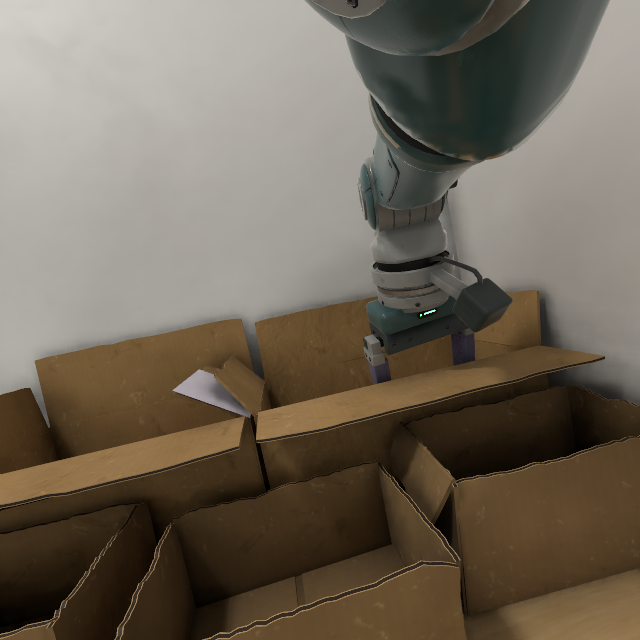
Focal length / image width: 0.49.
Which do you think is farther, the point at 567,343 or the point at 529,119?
the point at 567,343

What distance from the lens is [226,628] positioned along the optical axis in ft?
0.691

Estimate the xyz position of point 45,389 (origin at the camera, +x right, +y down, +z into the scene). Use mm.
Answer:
(-320, 81, 382)

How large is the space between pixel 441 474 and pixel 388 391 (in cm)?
7.7

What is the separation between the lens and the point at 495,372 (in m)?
0.261

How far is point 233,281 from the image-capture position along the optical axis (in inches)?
16.30

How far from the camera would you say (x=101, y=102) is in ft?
1.268

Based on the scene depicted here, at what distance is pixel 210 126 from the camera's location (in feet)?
1.322

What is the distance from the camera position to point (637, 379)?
0.816ft

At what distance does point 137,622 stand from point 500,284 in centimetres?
41.3

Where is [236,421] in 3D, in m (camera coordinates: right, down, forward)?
(-0.068, 0.083, 0.268)

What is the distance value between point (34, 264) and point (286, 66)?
388mm

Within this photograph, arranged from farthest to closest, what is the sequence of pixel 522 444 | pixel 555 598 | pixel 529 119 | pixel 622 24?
pixel 522 444 > pixel 622 24 > pixel 555 598 > pixel 529 119

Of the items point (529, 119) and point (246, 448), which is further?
point (246, 448)

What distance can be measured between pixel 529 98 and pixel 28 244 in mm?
495

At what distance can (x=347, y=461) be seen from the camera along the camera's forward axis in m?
0.289

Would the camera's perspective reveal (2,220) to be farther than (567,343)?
Yes

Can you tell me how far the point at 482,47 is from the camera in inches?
2.80

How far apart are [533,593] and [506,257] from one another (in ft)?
0.962

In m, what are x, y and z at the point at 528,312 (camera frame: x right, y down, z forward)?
(0.207, -0.007, 0.325)

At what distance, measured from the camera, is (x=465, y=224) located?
41.8 centimetres

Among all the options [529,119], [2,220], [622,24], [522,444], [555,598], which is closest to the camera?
[529,119]

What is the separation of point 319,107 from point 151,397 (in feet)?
1.375
